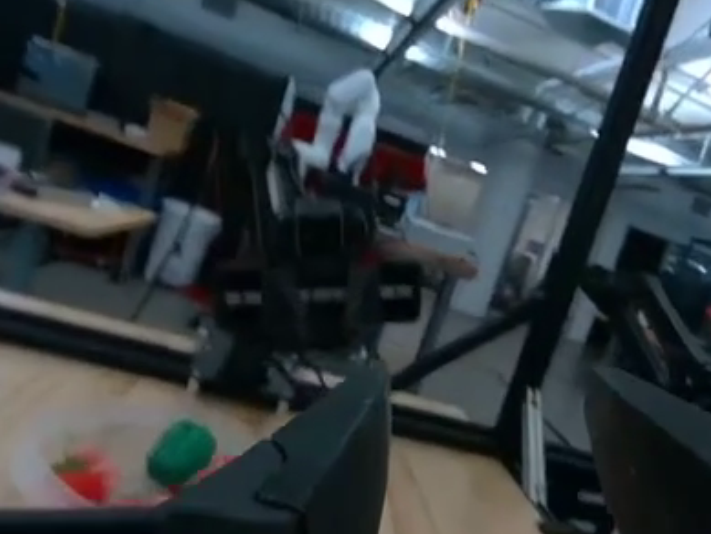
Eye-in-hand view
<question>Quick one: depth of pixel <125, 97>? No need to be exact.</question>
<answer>13 feet</answer>
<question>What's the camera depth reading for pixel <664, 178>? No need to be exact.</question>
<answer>16 feet</answer>
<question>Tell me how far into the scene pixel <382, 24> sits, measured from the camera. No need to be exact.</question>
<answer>15 feet</answer>
